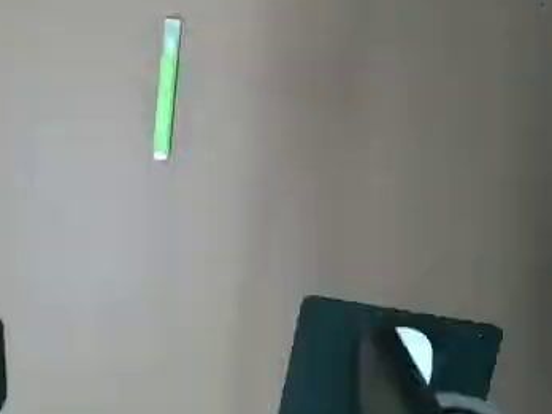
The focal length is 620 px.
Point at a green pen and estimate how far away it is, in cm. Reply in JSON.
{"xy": [173, 24], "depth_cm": 57.8}
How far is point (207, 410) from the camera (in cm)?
62.9
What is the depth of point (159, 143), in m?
0.590
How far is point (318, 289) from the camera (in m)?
0.614
